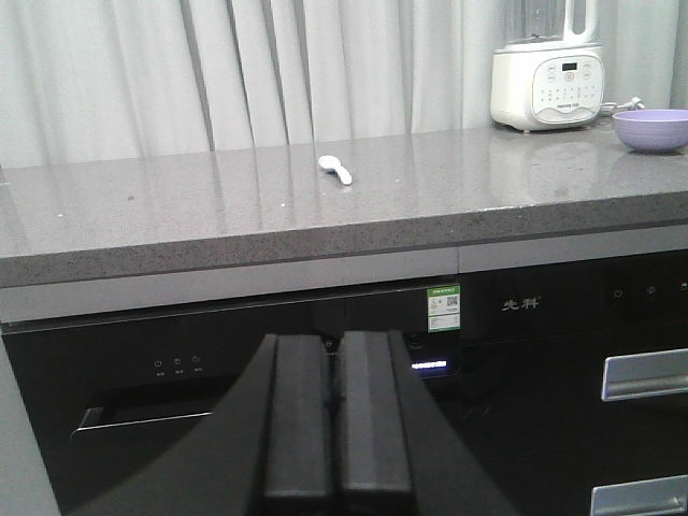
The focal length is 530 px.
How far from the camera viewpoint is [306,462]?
3.11 inches

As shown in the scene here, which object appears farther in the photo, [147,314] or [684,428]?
[684,428]

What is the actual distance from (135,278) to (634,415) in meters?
0.745

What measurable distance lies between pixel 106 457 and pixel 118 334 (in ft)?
0.605

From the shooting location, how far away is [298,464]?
0.258 feet

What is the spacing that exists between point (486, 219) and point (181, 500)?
650 mm

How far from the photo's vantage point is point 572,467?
82.9cm

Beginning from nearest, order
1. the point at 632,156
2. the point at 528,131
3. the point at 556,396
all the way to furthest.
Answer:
the point at 556,396 → the point at 632,156 → the point at 528,131

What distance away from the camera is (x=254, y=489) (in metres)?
0.068

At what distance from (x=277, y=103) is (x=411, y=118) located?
320 mm

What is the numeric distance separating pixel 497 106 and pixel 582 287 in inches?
22.88

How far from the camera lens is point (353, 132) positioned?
128.5cm

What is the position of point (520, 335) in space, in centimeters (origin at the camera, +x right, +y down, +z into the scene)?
(26.7, 13.9, 74.9)

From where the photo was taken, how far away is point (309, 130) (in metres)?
1.263

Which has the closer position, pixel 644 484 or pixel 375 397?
pixel 375 397

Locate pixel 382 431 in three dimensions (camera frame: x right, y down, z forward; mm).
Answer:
(8, 30, 83)

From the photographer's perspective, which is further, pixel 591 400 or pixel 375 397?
pixel 591 400

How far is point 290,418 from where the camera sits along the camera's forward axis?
0.290 ft

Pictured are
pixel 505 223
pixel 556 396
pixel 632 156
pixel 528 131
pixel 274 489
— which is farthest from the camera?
pixel 528 131

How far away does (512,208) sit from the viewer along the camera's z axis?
0.671 m

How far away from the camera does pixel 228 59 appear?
1197mm

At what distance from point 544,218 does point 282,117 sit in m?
0.738

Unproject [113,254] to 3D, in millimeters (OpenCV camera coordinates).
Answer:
(-267, 21, 657)
